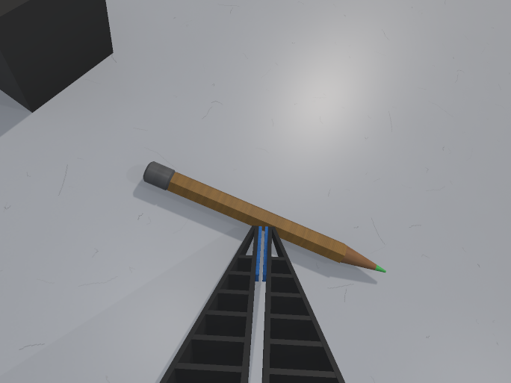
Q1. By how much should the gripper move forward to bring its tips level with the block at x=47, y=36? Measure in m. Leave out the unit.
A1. 0.024

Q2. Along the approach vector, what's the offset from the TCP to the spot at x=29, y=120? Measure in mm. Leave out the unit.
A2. 23

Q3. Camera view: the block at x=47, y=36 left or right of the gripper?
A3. left

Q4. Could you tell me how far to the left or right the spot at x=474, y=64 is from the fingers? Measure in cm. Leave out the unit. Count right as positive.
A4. 14.6

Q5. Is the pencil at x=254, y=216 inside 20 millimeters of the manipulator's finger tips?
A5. yes

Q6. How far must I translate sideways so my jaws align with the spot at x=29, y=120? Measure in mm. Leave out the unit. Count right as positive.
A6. -106

